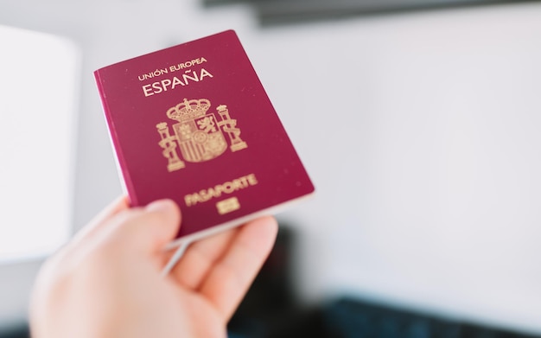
depth at the red passport cover ... 360 millimeters
sensor-to-spot at pixel (248, 191) distance ... 345 millimeters
deeper of the spot at pixel (174, 72) and the spot at pixel (58, 271) ... the spot at pixel (174, 72)
